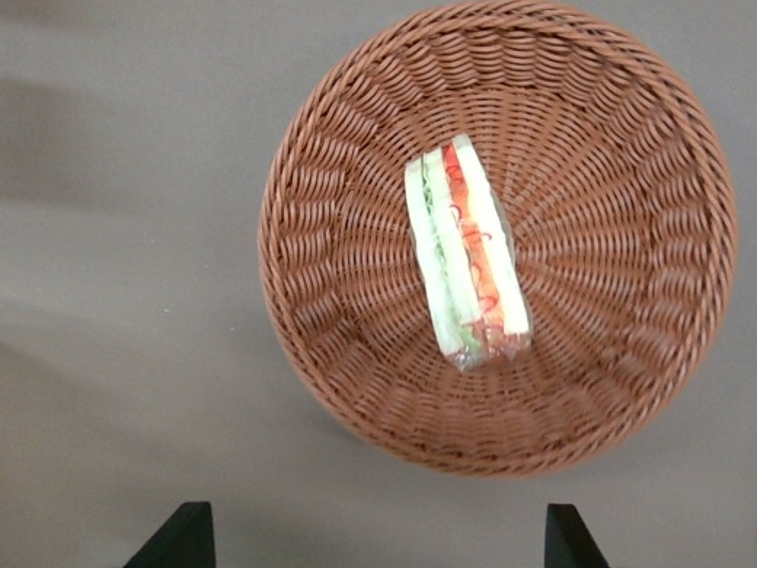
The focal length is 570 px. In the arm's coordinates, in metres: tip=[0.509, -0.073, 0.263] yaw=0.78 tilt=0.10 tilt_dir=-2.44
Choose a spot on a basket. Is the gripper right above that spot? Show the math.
Basket: at (599, 147)
Where the gripper would land: (441, 349)
Gap right in the picture ≈ 0.106 m
Gap up in the picture ≈ 0.136 m
Picture right, in the arm's axes = (cos(yaw), sin(yaw)) = (cos(0.78), sin(0.78)) = (0.711, 0.703)
Picture up, in the arm's axes = (-sin(yaw), cos(yaw)) = (-0.703, 0.711)
Move = gap right × picture right + gap up × picture up = 0.106 × (0.711, 0.703) + 0.136 × (-0.703, 0.711) = (-0.020, 0.171) m
New position = tip + move = (0.509, -0.073) + (-0.020, 0.171) = (0.489, 0.098) m
Length of the move = √((-0.020)² + 0.171²) = 0.172 m
Lined up (within 0.02 m)? 0.172 ≥ 0.02, so no
